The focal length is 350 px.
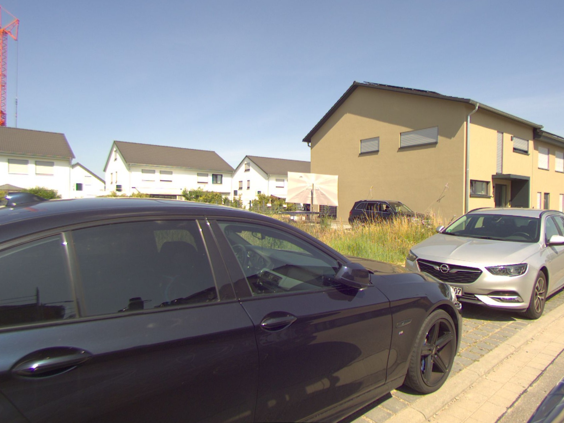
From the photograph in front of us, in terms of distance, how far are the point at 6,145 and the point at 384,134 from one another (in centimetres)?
3669

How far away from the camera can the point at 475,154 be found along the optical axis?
1703 cm

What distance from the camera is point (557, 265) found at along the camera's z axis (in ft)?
16.0

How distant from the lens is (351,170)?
74.0 feet

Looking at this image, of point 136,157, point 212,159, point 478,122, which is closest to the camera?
point 478,122

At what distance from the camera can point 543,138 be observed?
21.9 meters

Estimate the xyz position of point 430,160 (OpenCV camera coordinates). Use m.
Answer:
(7.75, -2.53, 18.01)

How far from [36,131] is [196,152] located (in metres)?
18.9

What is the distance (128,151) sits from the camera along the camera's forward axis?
44130 mm

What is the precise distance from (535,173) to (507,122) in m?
4.73

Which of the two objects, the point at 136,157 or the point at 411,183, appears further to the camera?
the point at 136,157

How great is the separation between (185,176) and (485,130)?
118ft

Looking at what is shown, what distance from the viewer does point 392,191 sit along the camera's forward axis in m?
20.0

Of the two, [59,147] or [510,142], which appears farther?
[59,147]

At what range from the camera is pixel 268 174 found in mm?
52336

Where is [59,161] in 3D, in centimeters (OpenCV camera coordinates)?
(-2335, -504, 3723)

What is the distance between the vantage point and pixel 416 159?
18690 mm

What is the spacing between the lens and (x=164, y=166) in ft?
142

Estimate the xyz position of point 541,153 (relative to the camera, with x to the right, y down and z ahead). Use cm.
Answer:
(1673, -360, 2210)

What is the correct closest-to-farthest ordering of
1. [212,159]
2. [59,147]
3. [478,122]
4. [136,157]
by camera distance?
[478,122]
[59,147]
[136,157]
[212,159]

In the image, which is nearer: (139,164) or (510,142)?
(510,142)

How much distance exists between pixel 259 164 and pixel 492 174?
40142 mm

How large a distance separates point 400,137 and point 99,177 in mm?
57712
